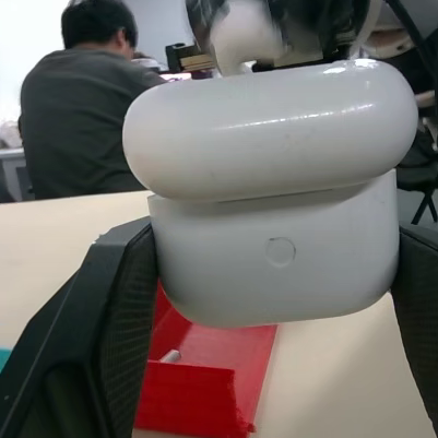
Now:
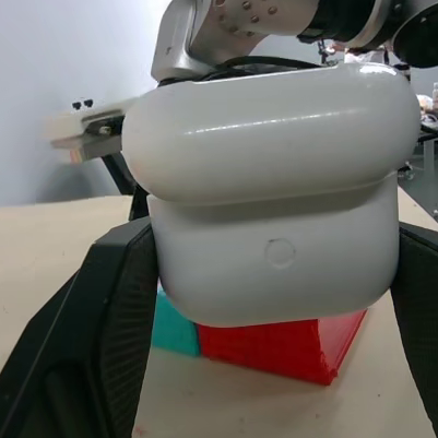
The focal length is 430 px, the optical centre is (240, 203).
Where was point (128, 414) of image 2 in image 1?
on the gripper
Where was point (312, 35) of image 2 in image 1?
moved
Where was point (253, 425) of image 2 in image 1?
out of view
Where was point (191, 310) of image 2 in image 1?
on the gripper
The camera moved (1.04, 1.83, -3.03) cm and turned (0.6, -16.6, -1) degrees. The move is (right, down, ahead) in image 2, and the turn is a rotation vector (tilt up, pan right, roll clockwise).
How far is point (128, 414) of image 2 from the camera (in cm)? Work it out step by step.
In image 1: it moves with the camera, so can't triangulate
Depth: about 7.2 cm
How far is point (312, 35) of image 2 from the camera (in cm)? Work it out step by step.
In image 1: it moved, so can't triangulate
Depth: about 27.6 cm
